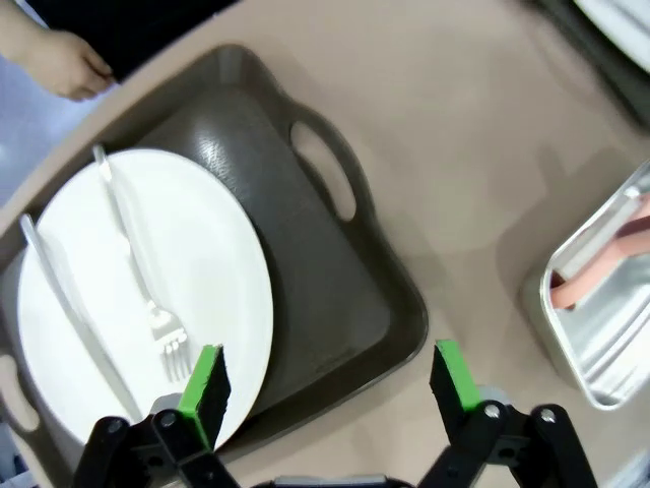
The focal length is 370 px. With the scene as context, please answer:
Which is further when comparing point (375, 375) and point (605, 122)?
point (605, 122)

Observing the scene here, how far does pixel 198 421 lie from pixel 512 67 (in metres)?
0.346

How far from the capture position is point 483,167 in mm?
265

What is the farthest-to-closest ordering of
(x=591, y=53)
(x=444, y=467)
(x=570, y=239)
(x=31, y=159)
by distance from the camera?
(x=31, y=159) > (x=591, y=53) > (x=570, y=239) > (x=444, y=467)

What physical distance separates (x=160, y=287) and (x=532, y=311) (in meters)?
0.278

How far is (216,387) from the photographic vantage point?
120 millimetres

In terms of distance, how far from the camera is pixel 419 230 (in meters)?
0.264

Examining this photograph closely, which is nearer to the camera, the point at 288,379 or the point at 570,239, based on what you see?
the point at 570,239

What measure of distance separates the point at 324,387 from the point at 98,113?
334 mm

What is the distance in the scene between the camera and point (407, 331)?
0.246m

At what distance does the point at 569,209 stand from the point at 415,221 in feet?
0.440

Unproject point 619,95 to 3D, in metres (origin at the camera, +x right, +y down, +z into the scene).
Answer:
(0.295, -0.155, 0.259)

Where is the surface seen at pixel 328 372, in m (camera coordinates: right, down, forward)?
(0.004, 0.088, 0.255)

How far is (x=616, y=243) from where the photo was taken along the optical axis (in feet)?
0.603

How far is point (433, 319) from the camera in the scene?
0.255 metres

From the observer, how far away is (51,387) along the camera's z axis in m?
0.255

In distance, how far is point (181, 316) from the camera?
0.849 ft

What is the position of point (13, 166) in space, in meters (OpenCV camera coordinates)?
(-1.509, -0.408, 1.308)

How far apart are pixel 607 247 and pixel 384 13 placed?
0.272 metres

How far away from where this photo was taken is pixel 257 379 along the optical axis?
0.239m

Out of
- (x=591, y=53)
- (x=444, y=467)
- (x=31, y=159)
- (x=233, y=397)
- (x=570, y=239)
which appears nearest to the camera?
(x=444, y=467)

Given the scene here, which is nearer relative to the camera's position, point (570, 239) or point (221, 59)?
point (570, 239)

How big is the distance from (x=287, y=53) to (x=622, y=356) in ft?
1.265
